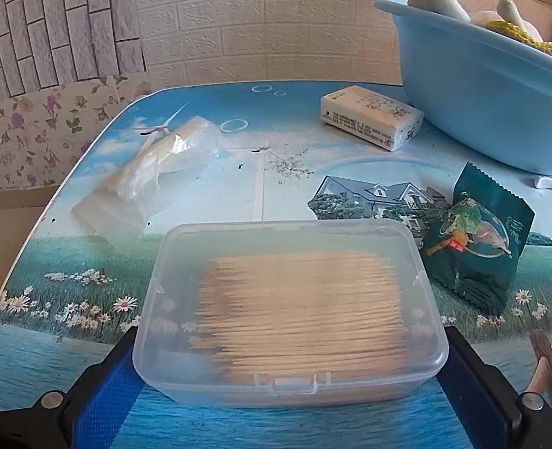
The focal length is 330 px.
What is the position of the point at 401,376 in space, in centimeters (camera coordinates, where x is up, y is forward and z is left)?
(-4.3, 8.0, -3.5)

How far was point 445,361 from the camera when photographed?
0.079 meters

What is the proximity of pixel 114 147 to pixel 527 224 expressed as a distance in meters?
0.287

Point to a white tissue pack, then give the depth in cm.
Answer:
(369,116), 20.0 cm

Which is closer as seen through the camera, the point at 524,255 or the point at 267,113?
the point at 524,255

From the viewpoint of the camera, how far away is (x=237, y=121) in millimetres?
242

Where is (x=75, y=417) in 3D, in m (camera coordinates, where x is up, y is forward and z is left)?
(-0.046, 0.058, 0.050)

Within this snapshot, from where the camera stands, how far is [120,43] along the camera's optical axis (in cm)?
64.0

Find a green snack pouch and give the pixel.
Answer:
[479,238]

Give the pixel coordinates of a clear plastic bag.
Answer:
[157, 169]

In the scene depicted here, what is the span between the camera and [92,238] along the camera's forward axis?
0.513 feet

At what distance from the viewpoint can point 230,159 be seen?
7.93 inches

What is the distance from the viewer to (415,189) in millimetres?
176

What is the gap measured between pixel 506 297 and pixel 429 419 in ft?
0.220

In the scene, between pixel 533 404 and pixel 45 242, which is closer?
pixel 533 404

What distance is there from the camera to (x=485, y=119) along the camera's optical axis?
17.5 centimetres

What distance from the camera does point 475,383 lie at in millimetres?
68

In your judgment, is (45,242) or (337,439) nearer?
(337,439)

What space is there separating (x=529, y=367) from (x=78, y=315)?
19.6cm

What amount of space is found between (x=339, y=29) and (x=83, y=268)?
0.697 metres
